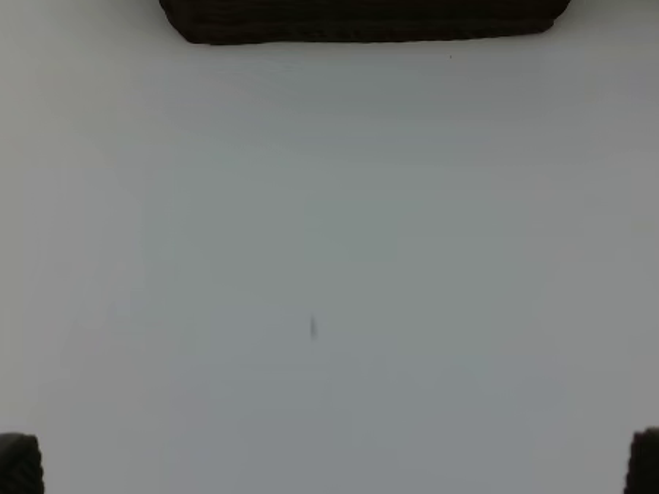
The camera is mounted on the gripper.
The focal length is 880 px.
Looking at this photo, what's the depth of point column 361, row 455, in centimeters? 39.1 cm.
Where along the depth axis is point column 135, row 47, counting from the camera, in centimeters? 52.8 cm.
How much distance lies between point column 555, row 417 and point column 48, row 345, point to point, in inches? 9.3 in.
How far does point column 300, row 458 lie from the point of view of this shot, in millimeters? 387 mm.
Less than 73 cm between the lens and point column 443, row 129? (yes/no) Yes.
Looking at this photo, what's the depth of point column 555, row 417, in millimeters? 409 mm.
